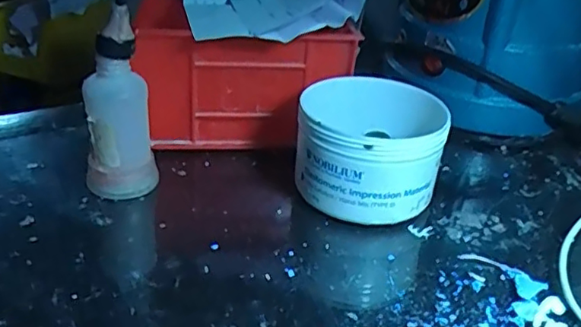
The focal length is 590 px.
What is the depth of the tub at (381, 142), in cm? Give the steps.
Opposite edges: (296, 138), (447, 138)
True span: about 9.6 cm
Span in pixels = 447 - 296 = 151 px
Depth = focal length * true span / span in pixels = 590 * 9.6 / 151 = 37.5 cm
